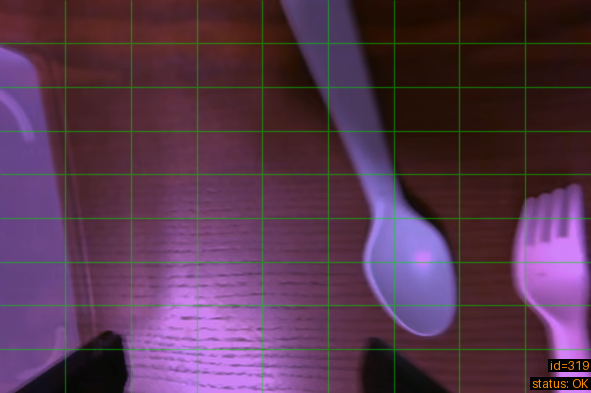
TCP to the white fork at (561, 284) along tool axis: 7 cm
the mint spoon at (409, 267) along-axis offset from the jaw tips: 7 cm
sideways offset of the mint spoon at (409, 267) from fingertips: right by 7 cm
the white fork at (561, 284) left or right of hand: right
